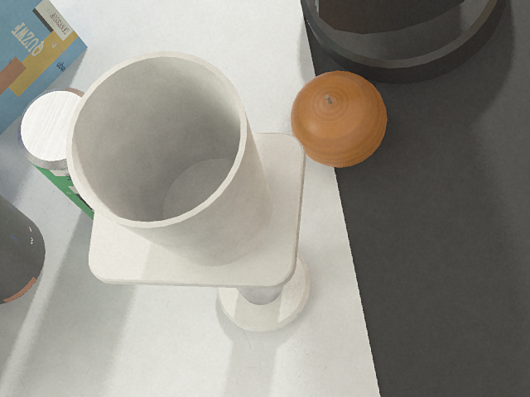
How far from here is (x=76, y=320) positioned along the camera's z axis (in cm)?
106.3

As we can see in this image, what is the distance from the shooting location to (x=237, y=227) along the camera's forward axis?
0.818m

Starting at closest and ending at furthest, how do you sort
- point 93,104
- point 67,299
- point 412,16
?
point 93,104, point 412,16, point 67,299

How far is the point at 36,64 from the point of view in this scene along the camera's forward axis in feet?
3.590

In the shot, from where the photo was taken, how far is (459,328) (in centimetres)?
100.3

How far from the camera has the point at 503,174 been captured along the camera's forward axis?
1.029 metres

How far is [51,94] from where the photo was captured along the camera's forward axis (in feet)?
3.174

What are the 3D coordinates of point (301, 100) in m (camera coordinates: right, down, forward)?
(0.023, -0.062, 1.019)

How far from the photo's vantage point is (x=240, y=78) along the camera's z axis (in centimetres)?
109.2

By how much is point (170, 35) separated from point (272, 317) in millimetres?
222

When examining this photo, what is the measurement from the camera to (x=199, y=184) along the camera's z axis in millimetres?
884

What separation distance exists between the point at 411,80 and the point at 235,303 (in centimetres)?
18.6

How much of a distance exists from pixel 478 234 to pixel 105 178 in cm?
29.8

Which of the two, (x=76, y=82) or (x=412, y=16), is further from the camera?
(x=76, y=82)

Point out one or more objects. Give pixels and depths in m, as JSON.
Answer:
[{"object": "cup", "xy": [171, 157], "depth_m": 0.873}]

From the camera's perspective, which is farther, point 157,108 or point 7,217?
point 7,217

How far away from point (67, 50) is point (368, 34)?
21.4 cm

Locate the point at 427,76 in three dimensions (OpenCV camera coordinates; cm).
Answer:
(10.7, -8.0, 105.2)
